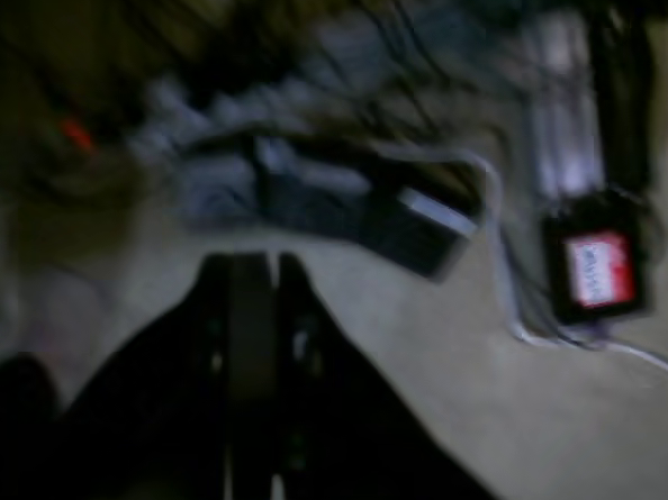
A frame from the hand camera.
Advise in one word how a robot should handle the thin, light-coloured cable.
Gently

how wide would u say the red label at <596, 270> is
6.7 cm

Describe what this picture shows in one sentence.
A dark, blurry view past a black gripper shows a pale surface with a dark elongated object, a light-coloured cable, and a black box bearing a red and white label, with more clutter behind.

